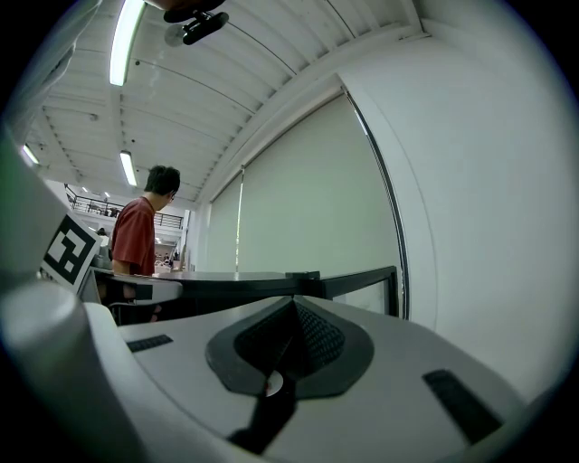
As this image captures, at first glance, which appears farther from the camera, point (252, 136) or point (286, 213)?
point (252, 136)

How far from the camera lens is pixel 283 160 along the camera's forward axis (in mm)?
1360

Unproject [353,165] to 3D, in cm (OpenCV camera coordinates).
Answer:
(41.7, -44.4, 83.1)

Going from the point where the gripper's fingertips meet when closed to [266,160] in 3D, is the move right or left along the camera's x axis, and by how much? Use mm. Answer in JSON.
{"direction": "left", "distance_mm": 313}

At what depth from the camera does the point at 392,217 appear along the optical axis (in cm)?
63.6

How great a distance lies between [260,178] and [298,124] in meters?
0.79

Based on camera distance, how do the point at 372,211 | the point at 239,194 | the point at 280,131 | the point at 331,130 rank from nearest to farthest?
the point at 372,211, the point at 331,130, the point at 280,131, the point at 239,194

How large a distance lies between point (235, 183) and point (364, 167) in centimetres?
199.4

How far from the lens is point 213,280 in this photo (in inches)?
8.43

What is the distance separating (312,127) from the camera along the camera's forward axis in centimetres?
114.8

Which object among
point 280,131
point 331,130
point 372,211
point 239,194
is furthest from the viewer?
point 239,194

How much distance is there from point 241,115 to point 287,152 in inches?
39.86

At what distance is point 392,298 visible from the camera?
1.269 feet

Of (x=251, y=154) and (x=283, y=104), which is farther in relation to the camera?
(x=251, y=154)

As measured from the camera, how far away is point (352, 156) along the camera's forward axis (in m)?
0.84

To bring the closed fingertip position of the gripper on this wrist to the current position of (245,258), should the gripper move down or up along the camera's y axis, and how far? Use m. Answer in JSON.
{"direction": "down", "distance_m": 0.268}

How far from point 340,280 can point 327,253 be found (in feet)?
2.10

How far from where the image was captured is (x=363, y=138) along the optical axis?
0.79 metres

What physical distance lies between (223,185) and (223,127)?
3.632 ft

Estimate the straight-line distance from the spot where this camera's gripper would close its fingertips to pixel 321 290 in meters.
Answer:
0.15

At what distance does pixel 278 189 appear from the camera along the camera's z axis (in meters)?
1.34

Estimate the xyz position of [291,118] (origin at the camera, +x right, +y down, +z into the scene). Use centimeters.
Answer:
(0.0, -126.6, 128.5)

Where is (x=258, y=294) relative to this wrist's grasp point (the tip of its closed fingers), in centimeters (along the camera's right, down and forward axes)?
(-5.5, 6.5, 13.1)

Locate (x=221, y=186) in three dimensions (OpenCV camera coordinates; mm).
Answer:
(-1409, -890, 2485)

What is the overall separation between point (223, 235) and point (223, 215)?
1.197 ft

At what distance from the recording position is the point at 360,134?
2.654ft

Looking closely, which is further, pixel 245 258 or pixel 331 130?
pixel 245 258
